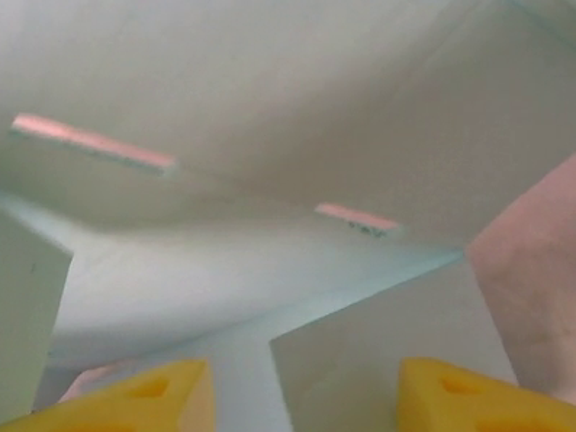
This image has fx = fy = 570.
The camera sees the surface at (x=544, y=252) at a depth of 0.118 m.
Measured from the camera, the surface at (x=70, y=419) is 0.073 m away.
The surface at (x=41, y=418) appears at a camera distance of 0.073 m.
